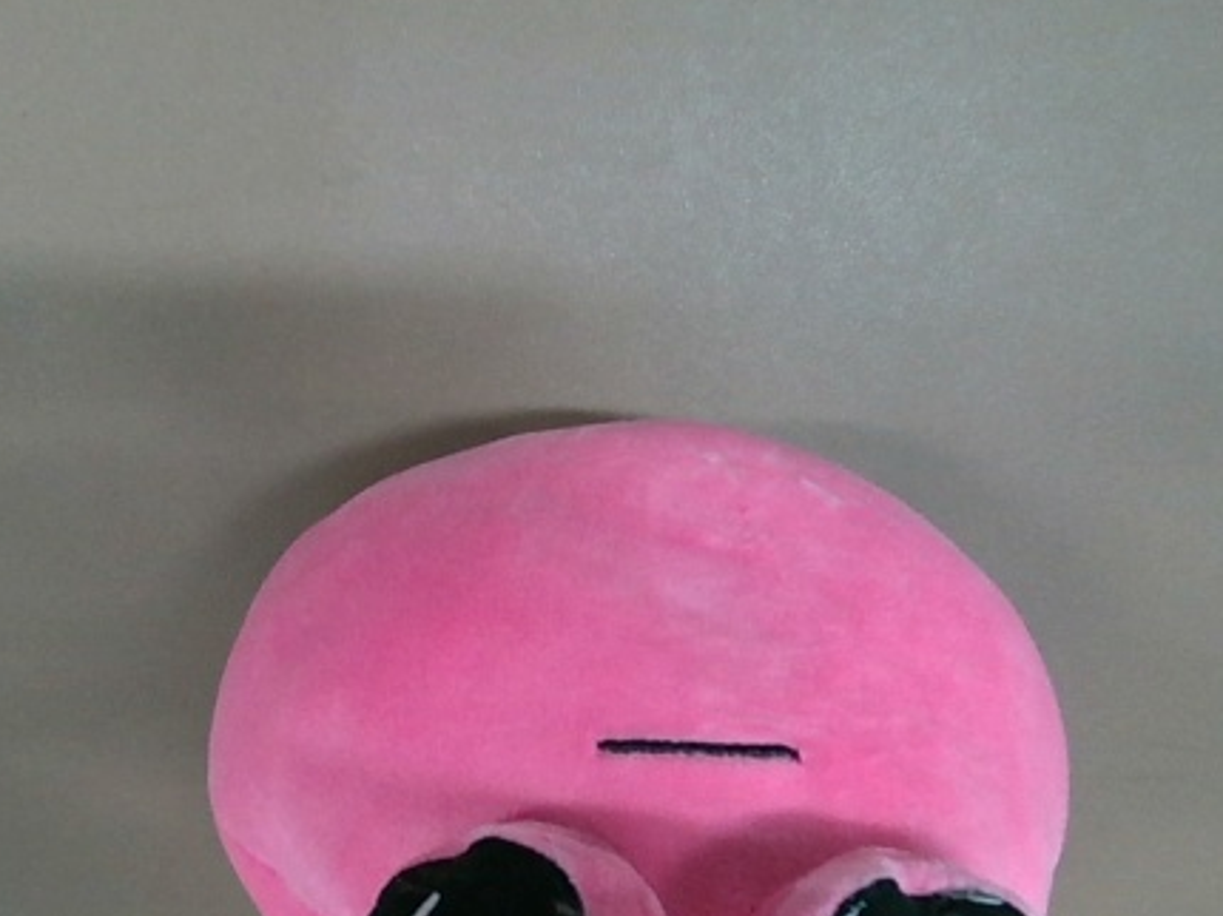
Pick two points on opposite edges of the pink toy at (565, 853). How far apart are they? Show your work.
Real size: about 16.7 cm
Opposite edges: (254, 894), (1066, 788)
Size in pixels = sqrt((1066 - 254)^2 + (894 - 788)^2) = 819 px
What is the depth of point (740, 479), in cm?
21.3
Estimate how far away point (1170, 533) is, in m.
0.293
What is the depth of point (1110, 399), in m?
0.282
